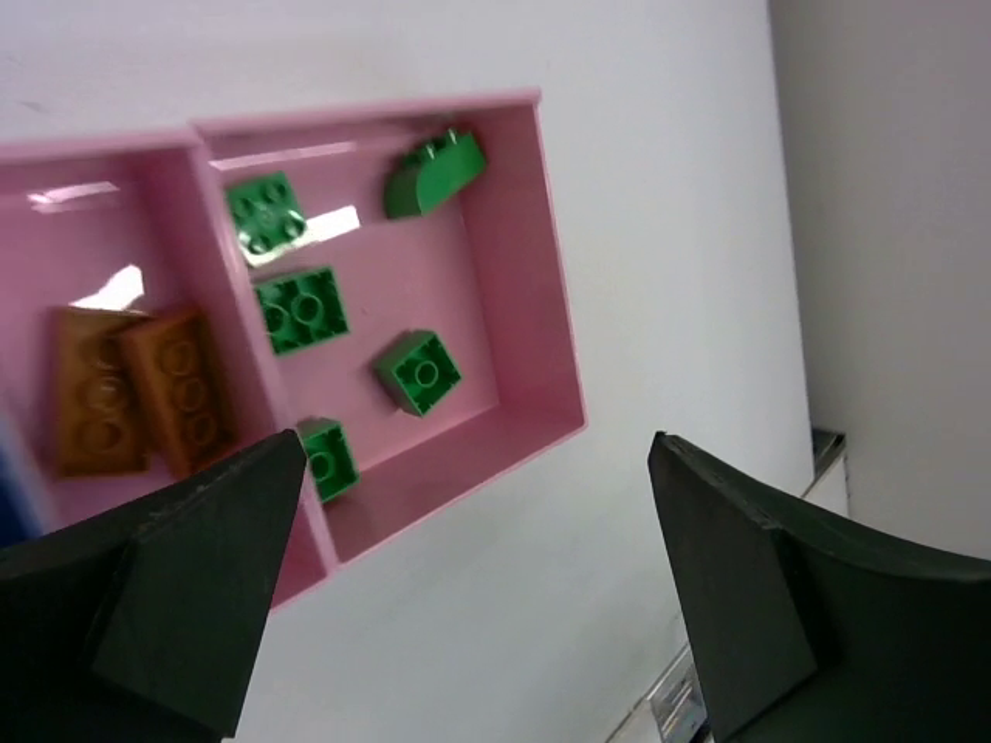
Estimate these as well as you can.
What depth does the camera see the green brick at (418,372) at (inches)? 12.3 in
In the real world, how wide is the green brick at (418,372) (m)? 0.037 m
